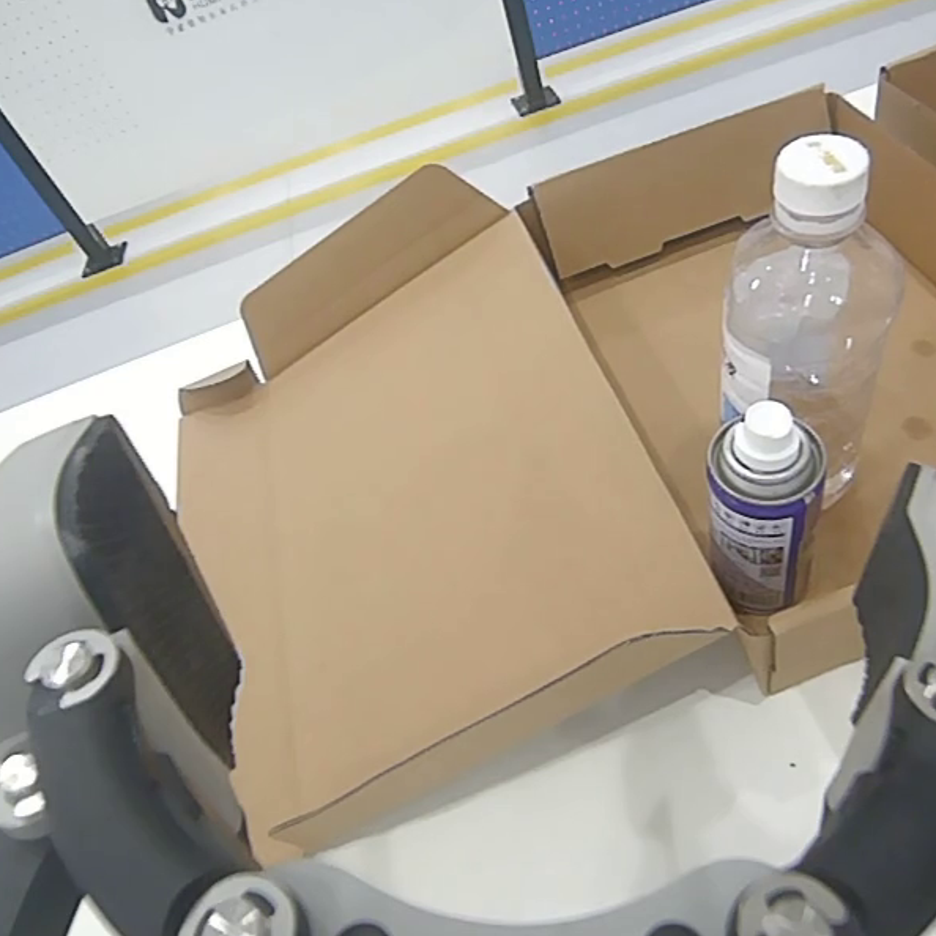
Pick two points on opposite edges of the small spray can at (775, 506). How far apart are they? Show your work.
Real size ≈ 4.0 cm
Edges: (711, 506), (820, 506)
Size in the image = 820 − 711 = 109 px
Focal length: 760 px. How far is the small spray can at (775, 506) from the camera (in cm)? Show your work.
Depth = focal length × real size / size in the image = 760 × 4.0 / 109 = 27.9 cm
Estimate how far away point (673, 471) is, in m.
0.404
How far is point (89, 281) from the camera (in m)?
2.287
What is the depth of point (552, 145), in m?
2.223
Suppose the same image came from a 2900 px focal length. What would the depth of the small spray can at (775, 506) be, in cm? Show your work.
Depth = focal length × real size / size in the image = 2900 × 4.0 / 109 = 106.4 cm
